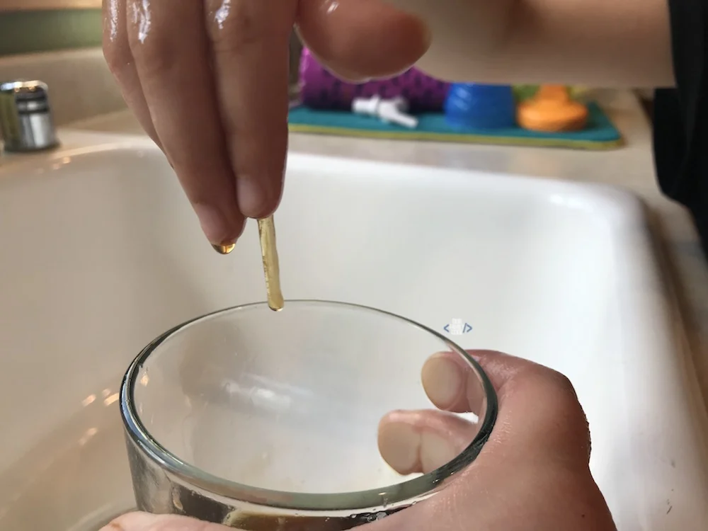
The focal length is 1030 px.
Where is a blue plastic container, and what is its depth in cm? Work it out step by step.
Location: (480, 106)
Endpoints: (444, 105), (515, 107)
Apparent size = √((515 - 444)² + (107 - 105)²) = 71 px
Actual size ≈ 6.5 cm
Depth = focal length × actual size / apparent size = 1030 × 6.5 / 71 = 94.3 cm
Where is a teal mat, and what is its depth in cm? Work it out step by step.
Location: (449, 134)
Endpoints: (288, 120), (619, 136)
Apparent size = √((619 - 288)² + (136 - 120)²) = 331 px
Actual size ≈ 30.0 cm
Depth = focal length × actual size / apparent size = 1030 × 30.0 / 331 = 93.4 cm
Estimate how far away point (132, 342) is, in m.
0.798
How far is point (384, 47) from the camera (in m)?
0.434
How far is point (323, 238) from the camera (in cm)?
77.1
